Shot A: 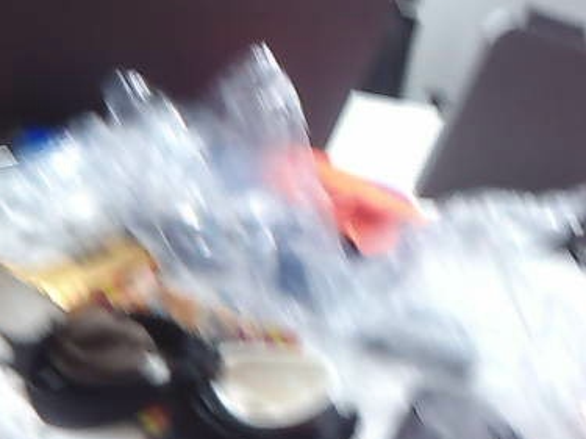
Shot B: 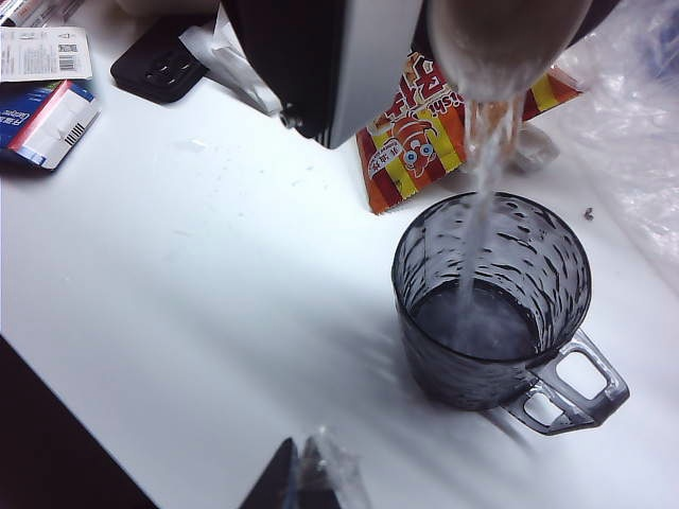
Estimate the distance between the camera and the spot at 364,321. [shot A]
~27.5 inches.

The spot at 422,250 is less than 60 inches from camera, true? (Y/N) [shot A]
Y.

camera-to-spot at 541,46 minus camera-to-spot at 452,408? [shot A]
~22.1 inches.

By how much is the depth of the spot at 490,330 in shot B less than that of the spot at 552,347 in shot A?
17.6 inches.

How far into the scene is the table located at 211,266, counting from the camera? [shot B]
~12.8 inches.

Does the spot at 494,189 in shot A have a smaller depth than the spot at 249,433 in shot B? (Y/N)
N.

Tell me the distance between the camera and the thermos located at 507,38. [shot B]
~4.8 inches.

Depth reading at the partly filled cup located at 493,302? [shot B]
~10.8 inches.

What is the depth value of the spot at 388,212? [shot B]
~12.8 inches.

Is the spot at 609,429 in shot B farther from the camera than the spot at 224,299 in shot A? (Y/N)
N.

